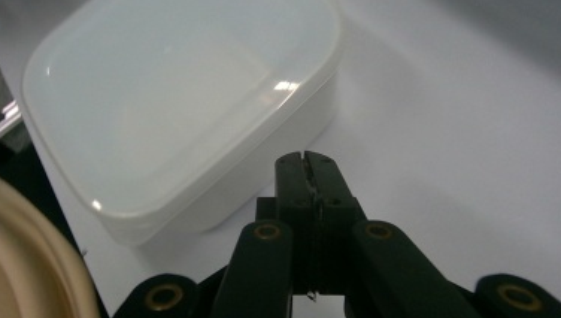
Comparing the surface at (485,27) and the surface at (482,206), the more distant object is the surface at (485,27).
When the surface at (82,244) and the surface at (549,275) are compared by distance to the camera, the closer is the surface at (549,275).
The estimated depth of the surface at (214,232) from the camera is 175 mm.
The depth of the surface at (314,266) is 80 mm.
